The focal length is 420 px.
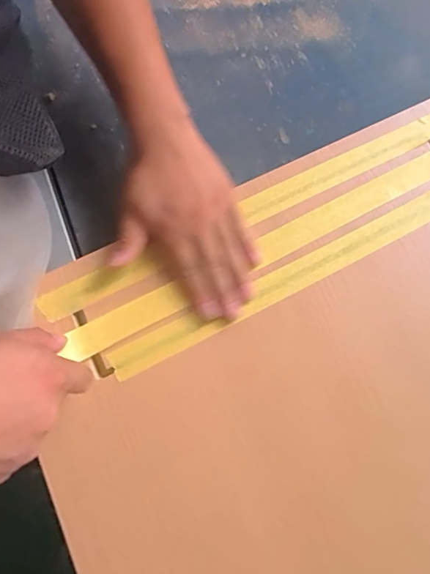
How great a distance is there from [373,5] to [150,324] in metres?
0.464

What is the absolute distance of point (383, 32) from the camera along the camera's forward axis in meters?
0.451

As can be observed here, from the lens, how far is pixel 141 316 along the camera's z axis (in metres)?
0.401

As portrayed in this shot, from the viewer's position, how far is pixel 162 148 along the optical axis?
36.5 cm

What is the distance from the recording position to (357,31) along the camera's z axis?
0.454 meters

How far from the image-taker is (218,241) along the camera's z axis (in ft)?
1.254

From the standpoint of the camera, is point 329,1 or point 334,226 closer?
point 334,226

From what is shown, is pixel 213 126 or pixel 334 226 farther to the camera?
pixel 213 126

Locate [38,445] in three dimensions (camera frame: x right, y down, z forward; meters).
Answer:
(-0.107, 0.094, 0.290)

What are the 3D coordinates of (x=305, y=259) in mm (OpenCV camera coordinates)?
(89, -29, 404)

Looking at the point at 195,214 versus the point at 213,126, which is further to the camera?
the point at 213,126

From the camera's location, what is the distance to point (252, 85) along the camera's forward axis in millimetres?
455

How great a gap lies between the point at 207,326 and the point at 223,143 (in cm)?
20.1

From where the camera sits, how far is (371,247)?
0.404 m

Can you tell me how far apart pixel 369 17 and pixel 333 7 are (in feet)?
0.152

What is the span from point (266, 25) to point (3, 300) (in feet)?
1.345

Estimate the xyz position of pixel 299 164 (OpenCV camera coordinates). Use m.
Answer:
(0.089, -0.128, 0.416)

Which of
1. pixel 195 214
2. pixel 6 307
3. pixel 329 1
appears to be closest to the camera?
pixel 6 307

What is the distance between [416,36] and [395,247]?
27.8 cm

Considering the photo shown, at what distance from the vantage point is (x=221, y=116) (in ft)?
1.469

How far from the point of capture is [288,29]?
458mm

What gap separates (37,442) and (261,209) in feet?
0.846

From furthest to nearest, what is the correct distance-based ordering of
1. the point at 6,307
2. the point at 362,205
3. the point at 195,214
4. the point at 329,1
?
the point at 329,1
the point at 362,205
the point at 195,214
the point at 6,307
